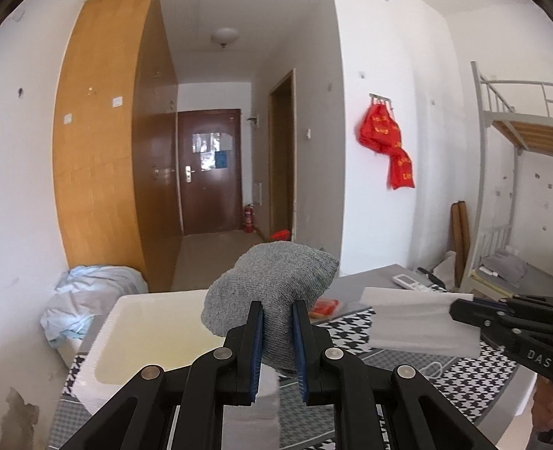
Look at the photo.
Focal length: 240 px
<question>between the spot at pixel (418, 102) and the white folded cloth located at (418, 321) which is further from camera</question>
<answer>The spot at pixel (418, 102) is further.</answer>
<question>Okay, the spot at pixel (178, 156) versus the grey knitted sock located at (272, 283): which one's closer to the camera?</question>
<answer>The grey knitted sock located at (272, 283) is nearer.</answer>
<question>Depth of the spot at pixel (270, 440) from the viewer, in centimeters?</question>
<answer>Maybe 15.9 cm.</answer>
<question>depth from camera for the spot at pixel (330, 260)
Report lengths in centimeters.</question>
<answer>13.3 cm or so.</answer>
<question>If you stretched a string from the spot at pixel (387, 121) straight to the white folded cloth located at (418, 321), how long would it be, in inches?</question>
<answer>Approximately 59.2 in.</answer>
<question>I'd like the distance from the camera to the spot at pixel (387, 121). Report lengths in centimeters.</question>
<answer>Roughly 132.3 cm from the viewpoint.</answer>
